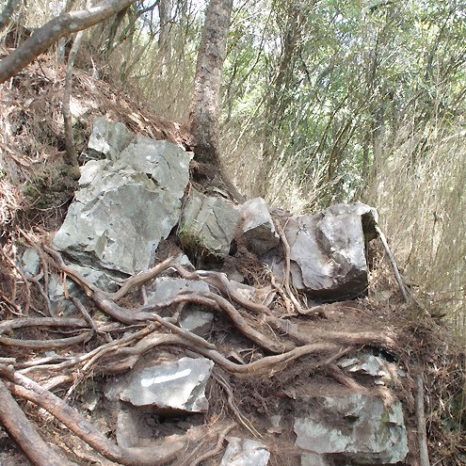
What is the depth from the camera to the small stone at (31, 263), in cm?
299.2
